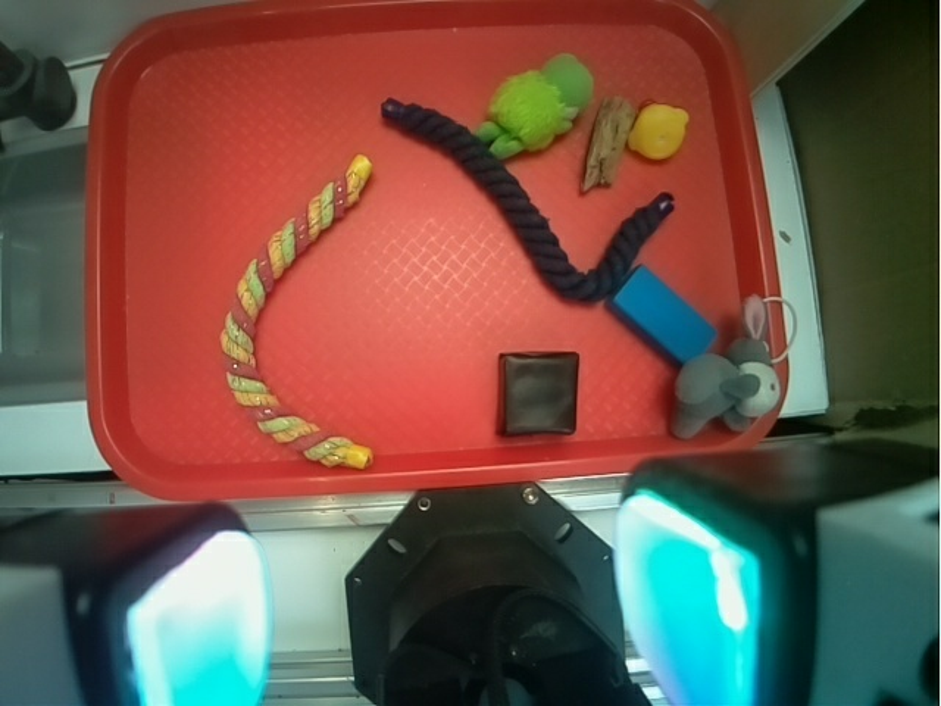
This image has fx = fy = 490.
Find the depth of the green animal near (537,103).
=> approx. 272 millimeters
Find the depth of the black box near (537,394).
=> approx. 264 millimeters
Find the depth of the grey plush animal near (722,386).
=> approx. 247 millimeters
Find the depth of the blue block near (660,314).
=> approx. 273 millimeters
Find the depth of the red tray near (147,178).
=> approx. 288 millimeters
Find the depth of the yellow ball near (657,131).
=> approx. 276 millimeters
